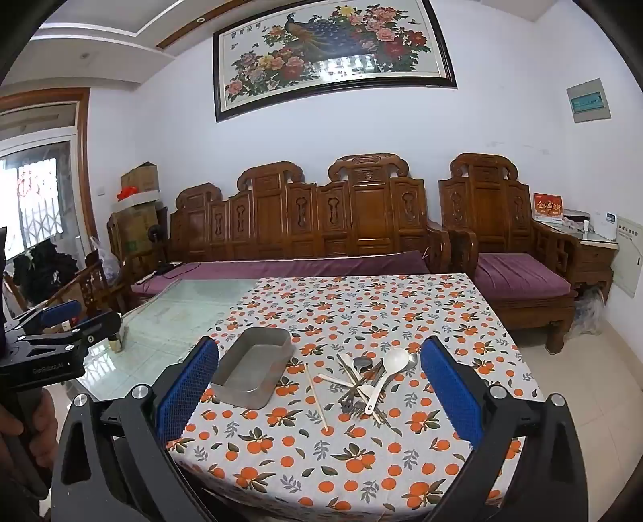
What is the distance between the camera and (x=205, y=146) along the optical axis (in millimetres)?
1728

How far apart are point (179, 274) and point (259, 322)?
125.7cm

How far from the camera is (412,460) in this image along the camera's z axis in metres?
0.271

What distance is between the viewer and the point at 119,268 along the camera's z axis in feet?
5.124

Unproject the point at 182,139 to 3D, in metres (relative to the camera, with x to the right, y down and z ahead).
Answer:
(-1.237, -1.190, 1.749)

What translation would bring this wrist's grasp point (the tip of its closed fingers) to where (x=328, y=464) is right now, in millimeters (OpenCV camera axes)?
(11, 255, 159)

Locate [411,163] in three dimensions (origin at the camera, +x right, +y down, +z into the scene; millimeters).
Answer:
(594, -697, 1422)

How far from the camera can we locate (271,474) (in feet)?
0.901

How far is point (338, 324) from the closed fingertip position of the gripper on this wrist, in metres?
0.548

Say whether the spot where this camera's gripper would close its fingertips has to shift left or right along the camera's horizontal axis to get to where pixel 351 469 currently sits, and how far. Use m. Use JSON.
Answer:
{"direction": "right", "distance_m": 0.045}

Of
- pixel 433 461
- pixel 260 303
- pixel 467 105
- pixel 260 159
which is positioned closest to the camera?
pixel 433 461

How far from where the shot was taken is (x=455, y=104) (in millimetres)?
1189

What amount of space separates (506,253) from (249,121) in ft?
6.652

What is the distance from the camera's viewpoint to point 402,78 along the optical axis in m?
1.214

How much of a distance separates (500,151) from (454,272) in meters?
1.023

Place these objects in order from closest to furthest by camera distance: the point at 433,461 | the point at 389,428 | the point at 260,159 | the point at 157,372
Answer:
the point at 433,461 → the point at 389,428 → the point at 157,372 → the point at 260,159

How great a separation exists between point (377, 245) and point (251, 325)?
104.7 centimetres

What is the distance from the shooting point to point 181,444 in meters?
0.312

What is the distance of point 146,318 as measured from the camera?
2.618 feet

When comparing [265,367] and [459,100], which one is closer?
[265,367]

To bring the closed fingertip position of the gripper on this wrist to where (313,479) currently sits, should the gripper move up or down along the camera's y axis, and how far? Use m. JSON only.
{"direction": "down", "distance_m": 0.267}

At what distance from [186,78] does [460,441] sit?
2.811m

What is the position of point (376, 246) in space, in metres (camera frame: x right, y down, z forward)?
(0.357, -0.153, 1.528)

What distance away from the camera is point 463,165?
1.300 metres

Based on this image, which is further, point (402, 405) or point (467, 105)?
point (467, 105)

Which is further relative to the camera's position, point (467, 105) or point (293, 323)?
point (467, 105)

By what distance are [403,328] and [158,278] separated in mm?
1719
